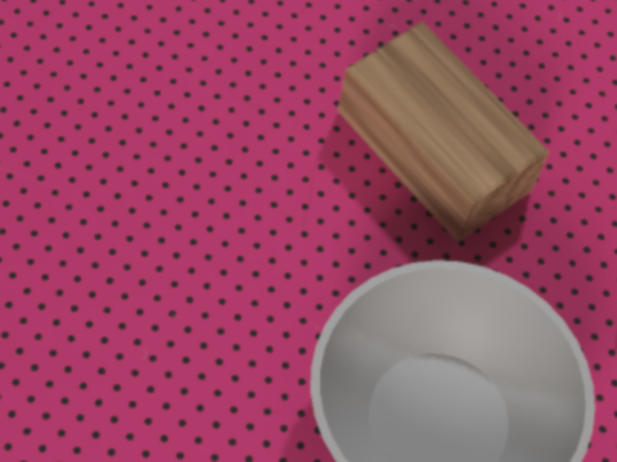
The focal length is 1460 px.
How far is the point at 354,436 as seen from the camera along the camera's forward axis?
0.508 metres

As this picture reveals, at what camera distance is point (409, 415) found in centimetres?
52.0

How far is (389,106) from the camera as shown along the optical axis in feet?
1.790

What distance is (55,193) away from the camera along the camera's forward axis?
21.77 inches

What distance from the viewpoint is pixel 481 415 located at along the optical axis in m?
0.522

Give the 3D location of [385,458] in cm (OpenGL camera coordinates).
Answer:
(2.6, -7.9, -51.1)

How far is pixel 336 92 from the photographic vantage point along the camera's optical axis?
585 millimetres

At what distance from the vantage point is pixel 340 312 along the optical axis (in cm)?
50.4

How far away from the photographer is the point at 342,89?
0.566m

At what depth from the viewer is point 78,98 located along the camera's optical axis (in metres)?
0.574
